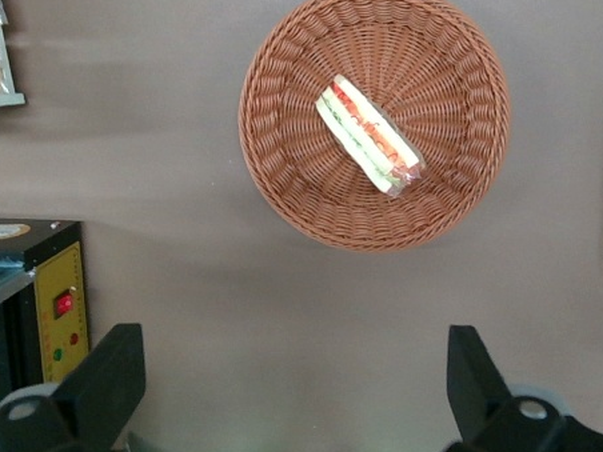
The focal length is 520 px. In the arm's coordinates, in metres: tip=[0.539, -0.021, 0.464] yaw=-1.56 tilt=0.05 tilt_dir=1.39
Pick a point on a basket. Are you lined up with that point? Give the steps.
Basket: pixel (282, 174)
Going straight down, the gripper lands at: (343, 150)
Gap right in the image ≈ -0.071 m
Gap up in the image ≈ -0.024 m
Image right, in the arm's axes = (cos(yaw), sin(yaw)) = (cos(-1.56), sin(-1.56)) = (0.011, -1.000)
Image up, in the arm's axes = (-sin(yaw), cos(yaw)) = (1.000, 0.011)
Move = gap right * image right + gap up * image up = -0.071 * (0.011, -1.000) + (-0.024) * (1.000, 0.011) = (-0.025, 0.071) m
New position = tip + move = (0.539, -0.021) + (-0.025, 0.071) = (0.514, 0.050) m
Distance to move = sqrt((-0.025)^2 + 0.071^2) = 0.075 m
Lined up (within 0.02 m)? 0.075 >= 0.02, so no
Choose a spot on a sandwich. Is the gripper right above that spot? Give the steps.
Sandwich: pixel (370, 138)
Going straight down, the gripper lands at: (343, 150)
Gap right in the image ≈ 0.030 m
Gap up in the image ≈ 0.024 m
Image right, in the arm's axes = (cos(yaw), sin(yaw)) = (cos(-1.56), sin(-1.56)) = (0.011, -1.000)
Image up, in the arm's axes = (-sin(yaw), cos(yaw)) = (1.000, 0.011)
Move = gap right * image right + gap up * image up = 0.030 * (0.011, -1.000) + 0.024 * (1.000, 0.011) = (0.024, -0.030) m
New position = tip + move = (0.539, -0.021) + (0.024, -0.030) = (0.563, -0.051) m
Distance to move = sqrt(0.024^2 + (-0.030)^2) = 0.038 m
Lined up (within 0.02 m)? 0.038 >= 0.02, so no
